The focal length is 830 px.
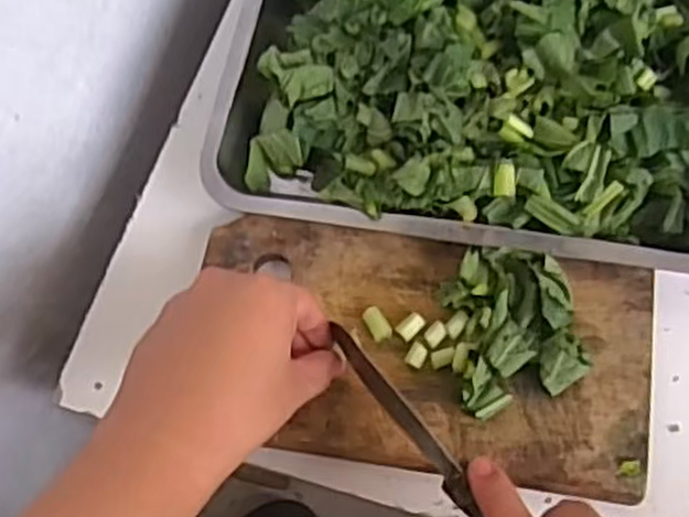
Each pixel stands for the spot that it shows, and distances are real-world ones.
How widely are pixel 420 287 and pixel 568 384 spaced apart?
0.351 ft

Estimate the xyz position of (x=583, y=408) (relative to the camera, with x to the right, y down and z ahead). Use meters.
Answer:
(0.140, 0.087, 0.476)

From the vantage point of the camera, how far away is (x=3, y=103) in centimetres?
49.8

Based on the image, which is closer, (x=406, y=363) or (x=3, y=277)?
(x=406, y=363)

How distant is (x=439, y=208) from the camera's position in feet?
1.69

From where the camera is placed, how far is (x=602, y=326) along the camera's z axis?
0.49 meters

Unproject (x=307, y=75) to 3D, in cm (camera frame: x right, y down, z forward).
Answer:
(-2.3, -11.8, 53.5)

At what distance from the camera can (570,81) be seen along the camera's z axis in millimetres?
520

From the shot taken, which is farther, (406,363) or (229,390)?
(406,363)

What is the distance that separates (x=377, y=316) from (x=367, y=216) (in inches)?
2.42

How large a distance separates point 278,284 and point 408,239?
12.1 centimetres

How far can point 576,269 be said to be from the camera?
507mm

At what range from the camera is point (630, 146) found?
51.4cm

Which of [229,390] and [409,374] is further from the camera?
[409,374]

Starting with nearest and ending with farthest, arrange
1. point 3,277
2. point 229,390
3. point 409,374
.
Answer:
point 229,390 → point 409,374 → point 3,277

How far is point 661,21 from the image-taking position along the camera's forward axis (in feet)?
1.77

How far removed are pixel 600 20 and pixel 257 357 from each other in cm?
31.7

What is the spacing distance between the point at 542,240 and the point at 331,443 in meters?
0.18

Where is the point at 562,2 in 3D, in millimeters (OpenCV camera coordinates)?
(141, -165, 521)

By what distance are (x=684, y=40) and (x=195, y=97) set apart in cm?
33.8

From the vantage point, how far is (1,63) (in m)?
0.49

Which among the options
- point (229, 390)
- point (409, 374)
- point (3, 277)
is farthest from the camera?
point (3, 277)

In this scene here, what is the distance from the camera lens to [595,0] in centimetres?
52.8
